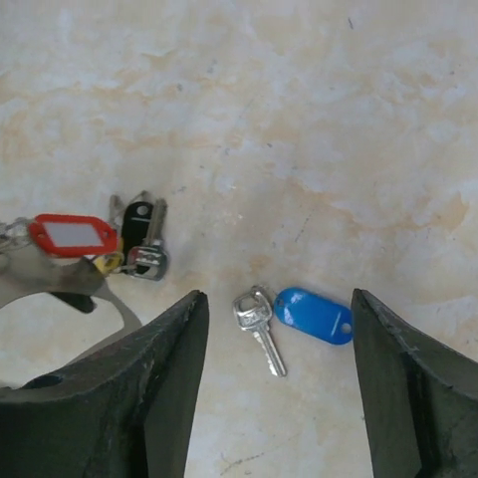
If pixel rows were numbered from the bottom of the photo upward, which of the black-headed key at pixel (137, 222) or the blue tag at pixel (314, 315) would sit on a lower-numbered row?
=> The blue tag.
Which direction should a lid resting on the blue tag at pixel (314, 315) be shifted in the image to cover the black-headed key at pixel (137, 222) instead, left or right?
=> Left.
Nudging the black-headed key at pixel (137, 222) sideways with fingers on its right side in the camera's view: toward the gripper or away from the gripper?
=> Away from the gripper.
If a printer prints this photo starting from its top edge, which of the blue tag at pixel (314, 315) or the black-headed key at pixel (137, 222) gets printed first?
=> The black-headed key.
